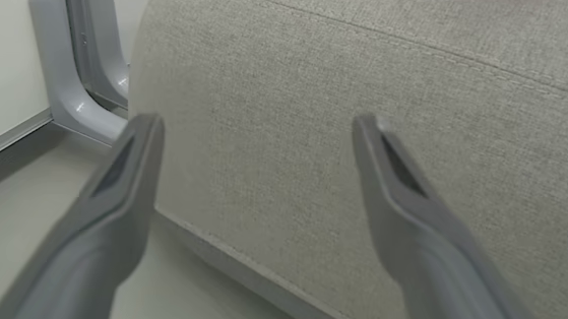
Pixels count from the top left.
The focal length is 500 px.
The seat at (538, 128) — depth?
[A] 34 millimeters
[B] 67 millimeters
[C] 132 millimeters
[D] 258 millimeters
D
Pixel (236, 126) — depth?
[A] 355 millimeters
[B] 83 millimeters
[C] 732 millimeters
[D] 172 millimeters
A
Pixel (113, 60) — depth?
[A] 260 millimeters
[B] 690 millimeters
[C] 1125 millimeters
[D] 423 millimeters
B
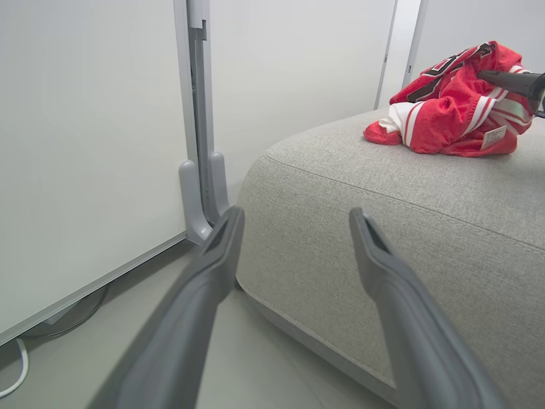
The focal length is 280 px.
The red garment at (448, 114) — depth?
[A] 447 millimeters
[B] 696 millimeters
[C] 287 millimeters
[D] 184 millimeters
C
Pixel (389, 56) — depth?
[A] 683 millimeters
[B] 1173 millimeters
B
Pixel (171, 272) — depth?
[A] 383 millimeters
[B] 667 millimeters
B
